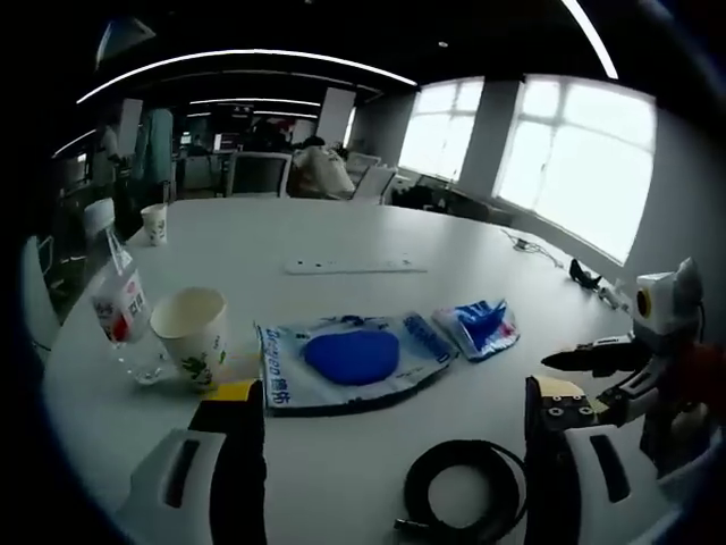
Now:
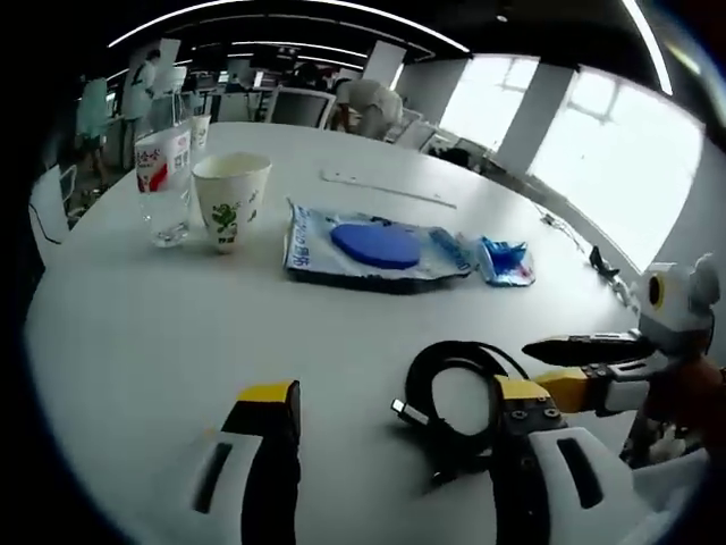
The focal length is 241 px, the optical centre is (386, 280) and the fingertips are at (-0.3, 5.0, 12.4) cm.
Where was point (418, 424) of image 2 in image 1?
[419, 530]
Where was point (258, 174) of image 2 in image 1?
[215, 321]
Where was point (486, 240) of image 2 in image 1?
[462, 310]
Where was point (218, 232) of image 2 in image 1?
[192, 378]
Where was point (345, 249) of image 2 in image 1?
[321, 371]
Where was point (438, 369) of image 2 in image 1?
[434, 474]
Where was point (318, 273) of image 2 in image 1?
[300, 408]
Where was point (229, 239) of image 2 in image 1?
[205, 382]
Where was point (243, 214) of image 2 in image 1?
[212, 360]
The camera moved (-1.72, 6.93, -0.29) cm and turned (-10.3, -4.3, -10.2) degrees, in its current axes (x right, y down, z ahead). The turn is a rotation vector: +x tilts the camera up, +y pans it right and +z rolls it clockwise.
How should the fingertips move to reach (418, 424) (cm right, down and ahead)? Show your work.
In image 1: (419, 530)
Lens distortion: too large to triangulate
Depth by eye ≈ 12.9 cm
Right of the camera ≈ 2.0 cm
Down from the camera ≈ 9.0 cm
From the fingertips = (right, down, depth) - fingertips = (2.0, 9.0, 12.9) - (-0.3, 5.0, 12.4) = (2.3, 4.0, 0.5) cm
If I closed now, would that point be between the fingertips? no
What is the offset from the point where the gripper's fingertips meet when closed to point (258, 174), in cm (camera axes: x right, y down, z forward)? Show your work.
In image 1: (215, 321)
Lens distortion: too large to triangulate
Depth by eye ≈ 16.2 cm
Right of the camera ≈ -10.4 cm
Down from the camera ≈ -8.6 cm
From the fingertips = (right, down, depth) - fingertips = (-10.4, -8.6, 16.2) - (-0.3, 5.0, 12.4) = (-10.1, -13.6, 3.8) cm
If I closed now, would that point be between the fingertips? no
